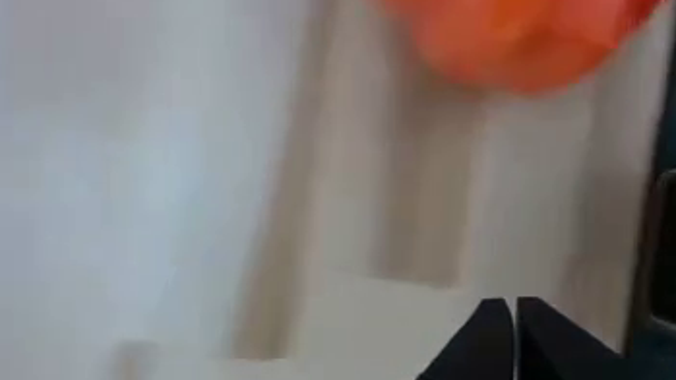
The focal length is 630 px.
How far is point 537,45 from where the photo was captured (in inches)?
5.26

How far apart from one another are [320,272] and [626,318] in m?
0.092

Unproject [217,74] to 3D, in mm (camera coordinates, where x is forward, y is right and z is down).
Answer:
(178, -31, -31)

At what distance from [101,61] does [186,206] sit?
0.142 ft

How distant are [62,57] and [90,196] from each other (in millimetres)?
37

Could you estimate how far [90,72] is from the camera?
0.178 metres

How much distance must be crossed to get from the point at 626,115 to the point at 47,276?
6.56 inches

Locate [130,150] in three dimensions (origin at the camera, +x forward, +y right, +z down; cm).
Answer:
(17.7, -5.3, -1.0)

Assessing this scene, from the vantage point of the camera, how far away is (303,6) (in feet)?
0.588

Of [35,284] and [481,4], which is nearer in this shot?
[481,4]

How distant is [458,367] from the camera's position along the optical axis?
7.5cm

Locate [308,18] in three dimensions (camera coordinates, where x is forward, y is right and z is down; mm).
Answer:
(179, -7, -47)

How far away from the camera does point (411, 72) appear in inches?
7.03

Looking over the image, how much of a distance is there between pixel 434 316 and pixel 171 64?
99 millimetres

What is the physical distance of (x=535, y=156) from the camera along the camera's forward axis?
0.178 m

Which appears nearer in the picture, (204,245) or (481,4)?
(481,4)

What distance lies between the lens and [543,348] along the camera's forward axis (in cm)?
8.0

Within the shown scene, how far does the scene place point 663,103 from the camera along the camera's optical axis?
179 mm

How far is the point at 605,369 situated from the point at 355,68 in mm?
124

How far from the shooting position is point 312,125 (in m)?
0.178
